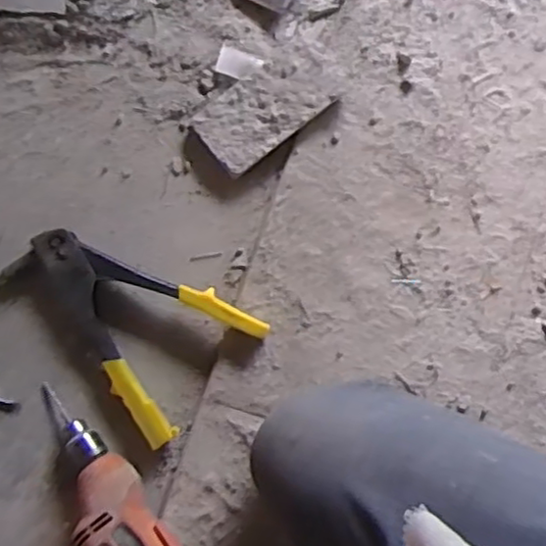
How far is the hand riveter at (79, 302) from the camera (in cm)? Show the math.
Opposite edges: (31, 239), (269, 331)
Physical size ≈ 25.4 cm
Apparent size = √((269 - 31)² + (331 - 239)²) = 255 px
Focal length ≈ 690 px
Depth = focal length × physical size / apparent size = 690 × 25.4 / 255 = 68.7 cm
